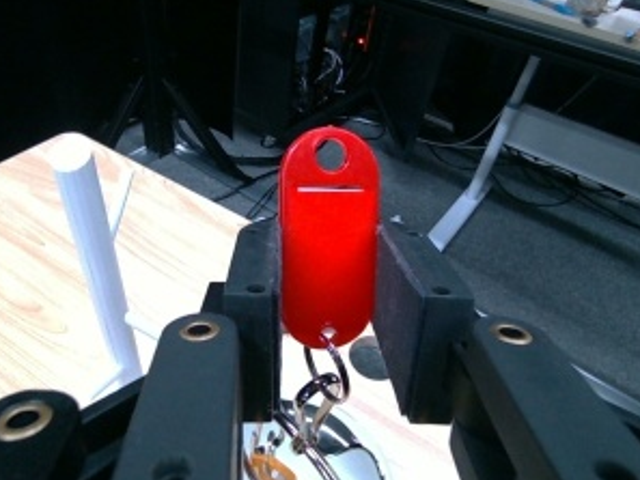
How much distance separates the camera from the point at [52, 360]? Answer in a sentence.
From the lens, the point at [52, 360] is about 0.413 meters away.

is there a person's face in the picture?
no, there's no face in view.

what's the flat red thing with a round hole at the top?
a red key tag

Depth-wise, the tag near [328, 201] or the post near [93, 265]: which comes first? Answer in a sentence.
Between the post near [93, 265] and the tag near [328, 201], the nearer to the camera turns out to be the tag.

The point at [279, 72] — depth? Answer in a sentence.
From where the picture was taken, the point at [279, 72] is about 1.574 meters away.

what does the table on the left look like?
it has a light wood-grain top.

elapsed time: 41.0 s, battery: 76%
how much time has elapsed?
41.0 seconds have elapsed.

